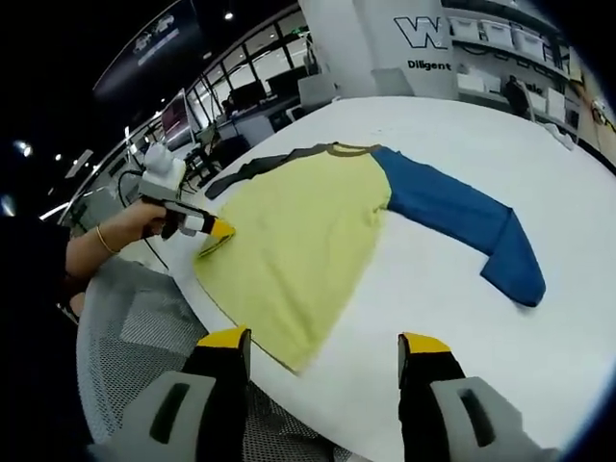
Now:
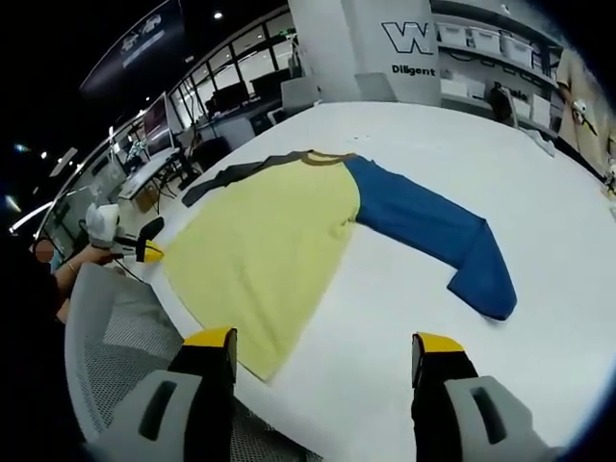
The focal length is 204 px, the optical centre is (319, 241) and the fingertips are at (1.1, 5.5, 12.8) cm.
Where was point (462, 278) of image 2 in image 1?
[494, 265]
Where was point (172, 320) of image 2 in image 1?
[196, 313]
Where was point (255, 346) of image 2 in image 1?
[286, 336]
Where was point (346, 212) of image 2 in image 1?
[378, 200]
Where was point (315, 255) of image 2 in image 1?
[348, 242]
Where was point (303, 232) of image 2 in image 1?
[334, 220]
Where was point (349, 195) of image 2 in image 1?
[379, 184]
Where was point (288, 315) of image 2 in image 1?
[320, 304]
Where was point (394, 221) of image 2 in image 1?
[425, 209]
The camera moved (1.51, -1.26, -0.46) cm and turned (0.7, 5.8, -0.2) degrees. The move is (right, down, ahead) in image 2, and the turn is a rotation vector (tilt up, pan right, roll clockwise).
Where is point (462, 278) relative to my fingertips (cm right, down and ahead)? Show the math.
Same point in image 1: (494, 265)
Lens distortion: too large to triangulate
Depth ≈ 18.9 cm
Right of the camera ≈ 16.4 cm
Down from the camera ≈ 4.3 cm
From the fingertips = (right, down, depth) − fingertips = (16.4, 4.3, 18.9) − (1.1, 5.5, 12.8) = (15.3, -1.2, 6.1) cm
Between the fingers? no
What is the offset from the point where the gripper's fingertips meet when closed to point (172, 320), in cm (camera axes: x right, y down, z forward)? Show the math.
Same point in image 1: (196, 313)
Lens distortion: too large to triangulate
Depth ≈ 23.6 cm
Right of the camera ≈ -22.7 cm
Down from the camera ≈ 12.1 cm
From the fingertips = (right, down, depth) − fingertips = (-22.7, 12.1, 23.6) − (1.1, 5.5, 12.8) = (-23.8, 6.6, 10.8) cm
Between the fingers? no
